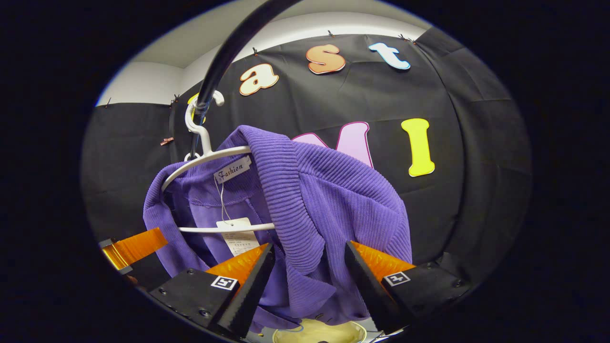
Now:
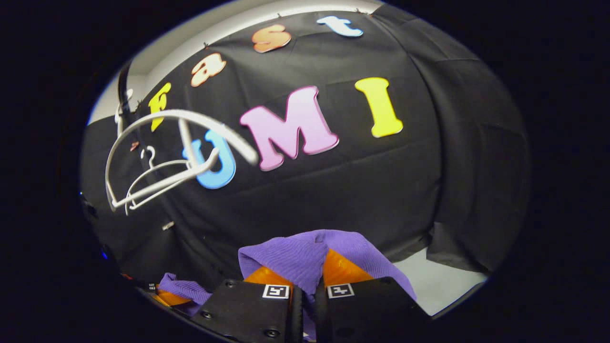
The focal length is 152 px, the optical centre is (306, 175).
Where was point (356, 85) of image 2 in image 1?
[402, 124]
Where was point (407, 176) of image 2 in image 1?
[430, 212]
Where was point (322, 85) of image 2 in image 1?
[373, 122]
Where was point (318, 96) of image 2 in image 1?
[368, 133]
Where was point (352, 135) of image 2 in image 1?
[392, 173]
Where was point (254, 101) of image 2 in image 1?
[306, 126]
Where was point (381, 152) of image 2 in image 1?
[413, 190]
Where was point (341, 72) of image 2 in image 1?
[390, 108]
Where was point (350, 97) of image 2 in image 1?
[395, 136]
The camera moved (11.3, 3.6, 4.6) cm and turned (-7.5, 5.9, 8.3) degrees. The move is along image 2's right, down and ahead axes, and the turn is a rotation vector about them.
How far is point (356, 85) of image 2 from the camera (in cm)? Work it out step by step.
Same point in image 1: (402, 124)
Lens distortion: too large to triangulate
Estimated depth ≈ 46.7 cm
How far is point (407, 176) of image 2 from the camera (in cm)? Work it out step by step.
Same point in image 1: (430, 212)
Lens distortion: too large to triangulate
Estimated depth ≈ 56.5 cm
